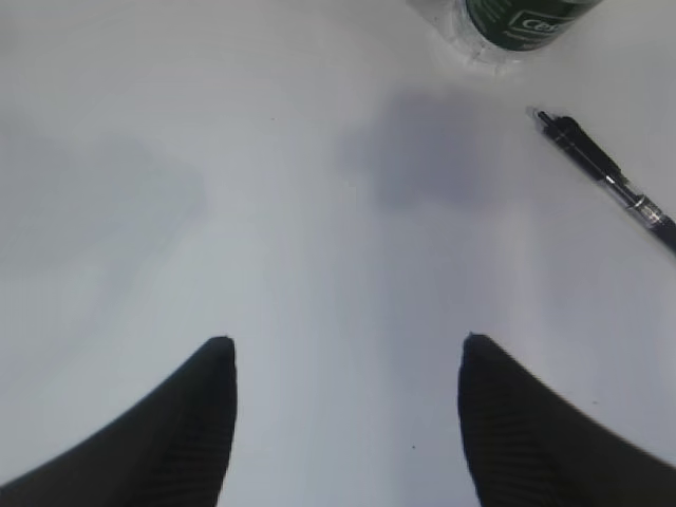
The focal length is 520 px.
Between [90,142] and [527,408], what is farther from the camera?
[90,142]

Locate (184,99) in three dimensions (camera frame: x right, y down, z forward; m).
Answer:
(-0.083, -0.074, 0.283)

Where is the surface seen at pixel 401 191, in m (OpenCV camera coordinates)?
(0.036, -0.025, 0.292)

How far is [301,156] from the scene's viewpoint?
288 mm

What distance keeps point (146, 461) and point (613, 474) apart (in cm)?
6.2

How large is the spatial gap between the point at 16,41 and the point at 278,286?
18.9 cm

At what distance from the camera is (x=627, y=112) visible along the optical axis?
0.304m

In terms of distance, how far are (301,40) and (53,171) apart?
0.150 m

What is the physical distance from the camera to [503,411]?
92mm

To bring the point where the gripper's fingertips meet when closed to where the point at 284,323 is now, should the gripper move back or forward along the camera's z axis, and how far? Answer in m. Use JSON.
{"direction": "forward", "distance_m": 0.164}

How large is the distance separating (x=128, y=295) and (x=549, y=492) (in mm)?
249

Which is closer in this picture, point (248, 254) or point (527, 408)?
point (527, 408)

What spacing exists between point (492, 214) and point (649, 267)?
9.7 centimetres

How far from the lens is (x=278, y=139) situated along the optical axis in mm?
287

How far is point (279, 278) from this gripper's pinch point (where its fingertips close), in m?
0.168

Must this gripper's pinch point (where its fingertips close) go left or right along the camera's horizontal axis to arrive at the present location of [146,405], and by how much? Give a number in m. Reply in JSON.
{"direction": "left", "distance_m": 0.035}

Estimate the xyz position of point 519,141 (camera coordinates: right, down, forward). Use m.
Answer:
(0.103, -0.055, 0.298)

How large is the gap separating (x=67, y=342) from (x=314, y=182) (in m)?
0.156

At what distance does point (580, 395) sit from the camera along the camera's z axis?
297 millimetres

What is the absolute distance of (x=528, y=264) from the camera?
0.974 ft

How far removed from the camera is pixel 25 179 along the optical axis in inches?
10.85

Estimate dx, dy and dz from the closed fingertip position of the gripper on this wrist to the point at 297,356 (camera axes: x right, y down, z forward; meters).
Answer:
(-0.025, 0.034, 0.164)

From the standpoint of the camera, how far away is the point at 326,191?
0.288 meters

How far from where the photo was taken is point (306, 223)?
0.287 metres
